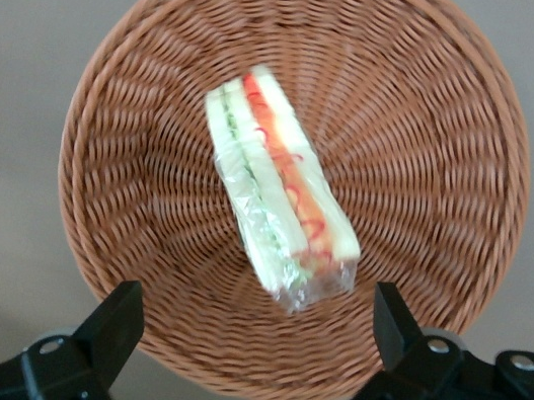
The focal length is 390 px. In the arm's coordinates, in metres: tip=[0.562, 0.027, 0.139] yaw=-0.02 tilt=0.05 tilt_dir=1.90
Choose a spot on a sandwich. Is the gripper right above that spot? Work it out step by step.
Sandwich: at (279, 188)
Where the gripper would land: (263, 277)
Offset right in the picture ≈ 0.007 m
Offset up in the picture ≈ 0.036 m
Picture right, in the arm's axes = (cos(yaw), sin(yaw)) = (cos(-0.02), sin(-0.02)) = (1.000, -0.020)
Picture up, in the arm's axes = (-sin(yaw), cos(yaw)) = (0.020, 1.000)
Move = offset right × picture right + offset up × picture up = 0.007 × (1.000, -0.020) + 0.036 × (0.020, 1.000) = (0.008, 0.036) m
Target = tip + move = (0.562, 0.027) + (0.008, 0.036) = (0.570, 0.063) m
Distance to move = √(0.008² + 0.036²) = 0.037 m
Lined up (within 0.02 m)? 0.037 ≥ 0.02, so no
